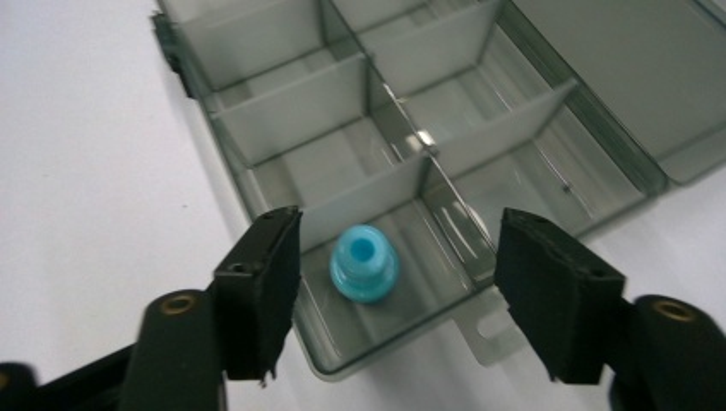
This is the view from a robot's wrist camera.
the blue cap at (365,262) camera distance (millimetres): 119
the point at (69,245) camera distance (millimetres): 163
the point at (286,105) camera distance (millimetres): 146
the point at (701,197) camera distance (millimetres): 165
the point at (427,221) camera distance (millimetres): 161
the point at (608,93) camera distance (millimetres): 181
